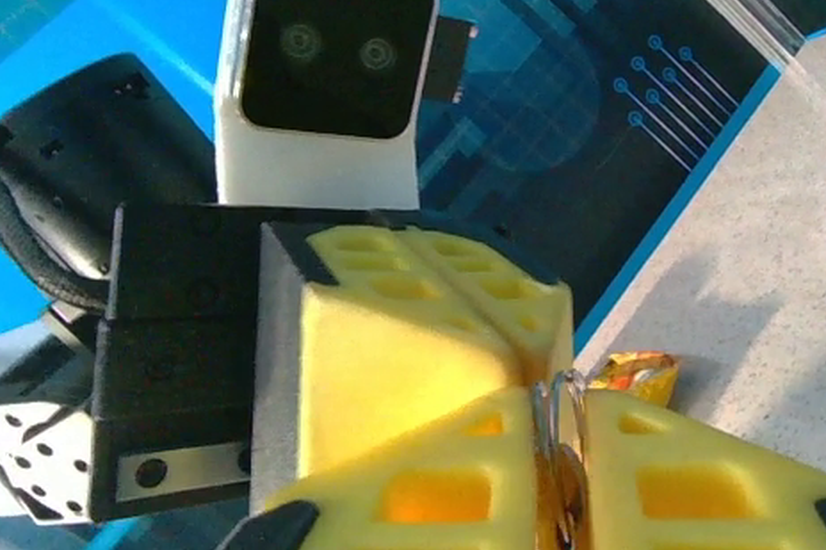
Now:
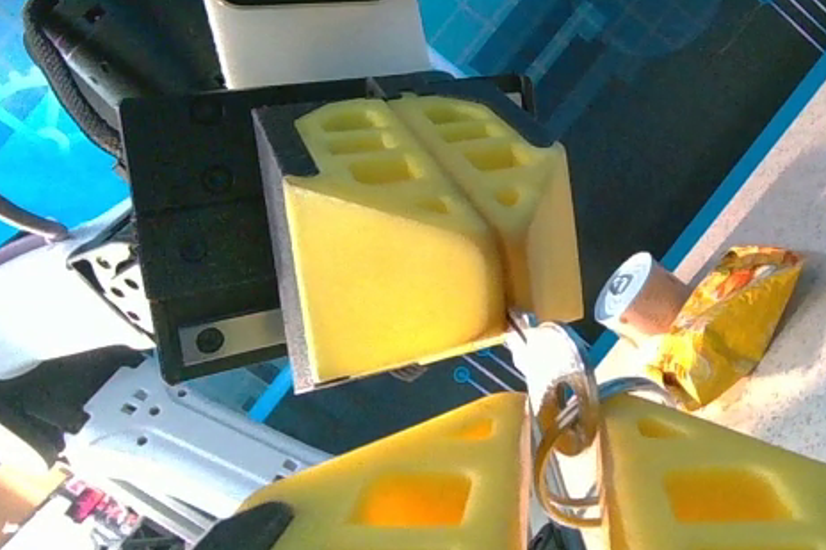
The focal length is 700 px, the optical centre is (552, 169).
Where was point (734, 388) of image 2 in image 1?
hidden
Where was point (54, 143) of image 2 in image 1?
out of view
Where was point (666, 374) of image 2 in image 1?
hidden
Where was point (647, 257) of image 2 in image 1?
hidden
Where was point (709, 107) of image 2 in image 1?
[586, 222]
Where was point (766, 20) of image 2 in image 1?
[637, 140]
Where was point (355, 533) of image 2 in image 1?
on the gripper
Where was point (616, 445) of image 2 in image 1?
on the gripper
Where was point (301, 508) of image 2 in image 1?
on the gripper
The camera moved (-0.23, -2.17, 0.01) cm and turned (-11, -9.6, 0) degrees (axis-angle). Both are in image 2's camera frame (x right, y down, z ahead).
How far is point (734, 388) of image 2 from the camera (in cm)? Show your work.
Match in image 1: hidden, so can't triangulate
Depth by eye ≈ 49.4 cm
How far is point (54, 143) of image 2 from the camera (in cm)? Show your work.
Match in image 1: out of view, so can't triangulate
Depth by eye ≈ 67.8 cm
